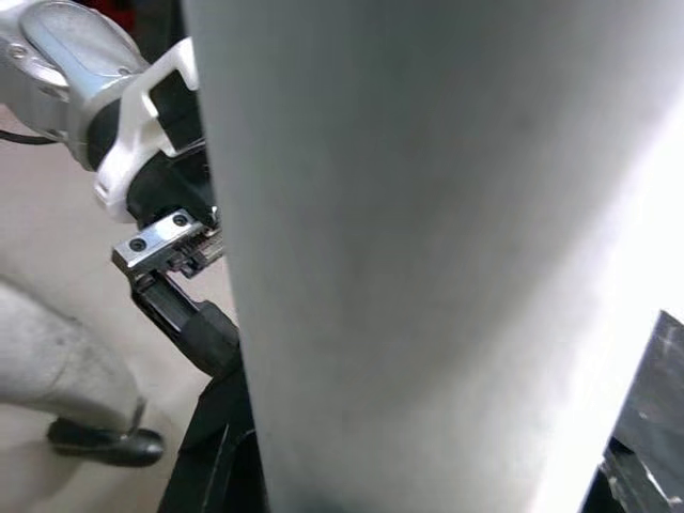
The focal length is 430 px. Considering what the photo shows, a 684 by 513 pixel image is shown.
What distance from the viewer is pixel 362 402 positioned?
0.050m

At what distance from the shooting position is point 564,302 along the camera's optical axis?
0.042 meters

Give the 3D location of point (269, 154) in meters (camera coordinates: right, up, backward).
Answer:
(-0.007, 0.010, -0.043)

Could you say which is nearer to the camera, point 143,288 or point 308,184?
point 308,184

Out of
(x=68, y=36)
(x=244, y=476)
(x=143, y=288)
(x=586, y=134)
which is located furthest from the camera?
(x=68, y=36)

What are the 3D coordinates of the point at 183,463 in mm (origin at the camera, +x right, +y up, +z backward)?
(-23, -30, -62)

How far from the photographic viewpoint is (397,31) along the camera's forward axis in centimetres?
3.4

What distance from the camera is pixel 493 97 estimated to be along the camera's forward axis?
3.4 cm

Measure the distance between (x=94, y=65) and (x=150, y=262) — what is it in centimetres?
11.3

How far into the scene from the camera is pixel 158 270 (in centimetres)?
14.4

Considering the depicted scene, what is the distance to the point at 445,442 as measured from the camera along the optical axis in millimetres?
51

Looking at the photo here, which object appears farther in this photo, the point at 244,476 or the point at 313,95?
the point at 244,476

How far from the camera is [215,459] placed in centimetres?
6.1

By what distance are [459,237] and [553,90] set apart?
0.014 meters

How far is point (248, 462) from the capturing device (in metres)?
0.063

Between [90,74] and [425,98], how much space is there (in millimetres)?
206

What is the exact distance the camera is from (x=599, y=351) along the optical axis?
0.047 meters

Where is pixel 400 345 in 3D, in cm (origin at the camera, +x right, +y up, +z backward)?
(0.6, -1.0, -4.5)

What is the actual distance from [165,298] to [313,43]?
0.415ft

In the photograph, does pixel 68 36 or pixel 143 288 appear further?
pixel 68 36

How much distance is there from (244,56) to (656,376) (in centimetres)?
40.2

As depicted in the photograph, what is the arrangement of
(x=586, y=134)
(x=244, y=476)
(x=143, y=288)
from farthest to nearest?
1. (x=143, y=288)
2. (x=244, y=476)
3. (x=586, y=134)

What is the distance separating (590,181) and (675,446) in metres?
0.360
